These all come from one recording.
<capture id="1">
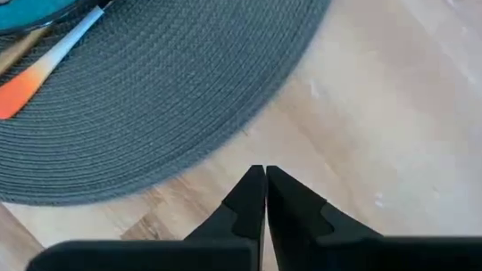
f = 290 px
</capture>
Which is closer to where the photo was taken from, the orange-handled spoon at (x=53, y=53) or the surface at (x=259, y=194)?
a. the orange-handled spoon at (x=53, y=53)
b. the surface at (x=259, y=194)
b
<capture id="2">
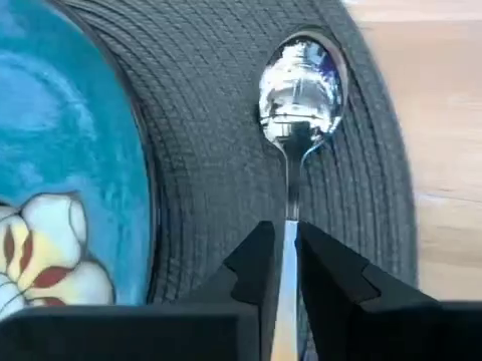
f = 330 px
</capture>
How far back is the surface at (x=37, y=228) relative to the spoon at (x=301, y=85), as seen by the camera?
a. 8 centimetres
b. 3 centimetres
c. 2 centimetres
b
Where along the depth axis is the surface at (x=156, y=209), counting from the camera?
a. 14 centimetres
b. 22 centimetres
a
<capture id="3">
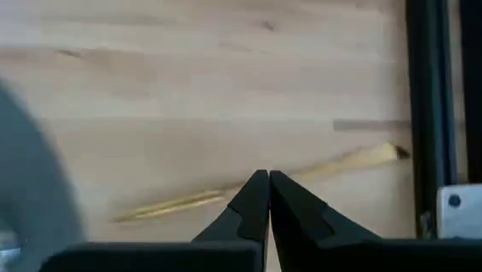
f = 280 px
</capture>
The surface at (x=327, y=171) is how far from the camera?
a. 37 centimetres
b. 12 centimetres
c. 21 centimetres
c
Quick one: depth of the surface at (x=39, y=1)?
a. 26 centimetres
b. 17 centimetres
b
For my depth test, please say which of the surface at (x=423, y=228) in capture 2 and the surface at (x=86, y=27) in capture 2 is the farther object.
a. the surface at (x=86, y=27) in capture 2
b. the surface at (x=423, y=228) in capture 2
a
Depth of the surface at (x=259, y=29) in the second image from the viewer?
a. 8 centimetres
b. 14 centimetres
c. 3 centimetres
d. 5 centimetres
b
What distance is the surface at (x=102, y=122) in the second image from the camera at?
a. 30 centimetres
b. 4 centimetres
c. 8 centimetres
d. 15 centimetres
d
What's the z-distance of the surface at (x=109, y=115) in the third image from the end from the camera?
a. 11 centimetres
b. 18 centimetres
b
